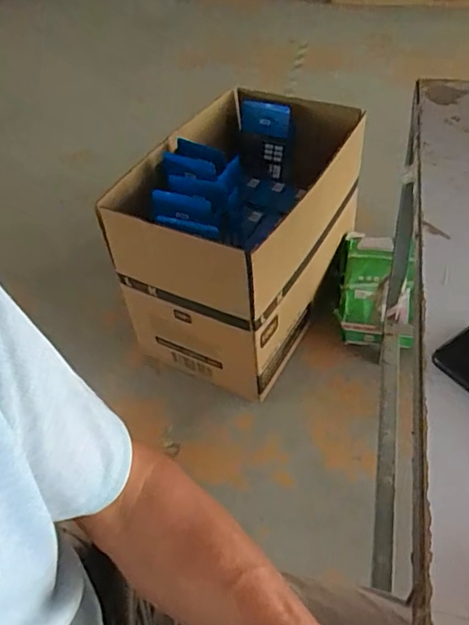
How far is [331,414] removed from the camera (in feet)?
4.671

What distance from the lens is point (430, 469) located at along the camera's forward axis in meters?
0.457

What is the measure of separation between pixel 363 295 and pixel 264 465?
51.7 cm

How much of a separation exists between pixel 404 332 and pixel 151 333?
670 millimetres

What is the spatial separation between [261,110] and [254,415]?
2.788ft

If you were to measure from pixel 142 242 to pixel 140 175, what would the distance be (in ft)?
0.772

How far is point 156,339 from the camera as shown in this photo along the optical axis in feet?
4.877

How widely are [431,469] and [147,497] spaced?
0.233 metres

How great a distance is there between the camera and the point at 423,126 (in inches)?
33.99

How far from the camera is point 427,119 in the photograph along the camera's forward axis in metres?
0.872

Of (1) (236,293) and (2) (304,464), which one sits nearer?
(1) (236,293)

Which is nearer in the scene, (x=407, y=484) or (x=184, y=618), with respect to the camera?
(x=184, y=618)

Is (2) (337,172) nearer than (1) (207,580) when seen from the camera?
No

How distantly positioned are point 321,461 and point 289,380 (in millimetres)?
268

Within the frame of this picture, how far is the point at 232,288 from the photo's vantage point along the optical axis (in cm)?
117.1

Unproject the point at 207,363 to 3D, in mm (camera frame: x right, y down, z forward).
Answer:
(-69, 131, 1435)

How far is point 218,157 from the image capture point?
1336 mm

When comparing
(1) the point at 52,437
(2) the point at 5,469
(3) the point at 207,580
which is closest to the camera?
(2) the point at 5,469

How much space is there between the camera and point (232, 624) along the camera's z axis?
35.4 cm

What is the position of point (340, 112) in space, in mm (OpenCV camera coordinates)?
(280, -530, 1440)

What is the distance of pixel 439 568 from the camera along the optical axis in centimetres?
40.8

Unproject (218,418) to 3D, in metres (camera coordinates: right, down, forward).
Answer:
(-0.040, 0.279, 1.472)

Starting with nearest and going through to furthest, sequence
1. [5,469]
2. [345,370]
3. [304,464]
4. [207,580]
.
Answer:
[5,469], [207,580], [304,464], [345,370]
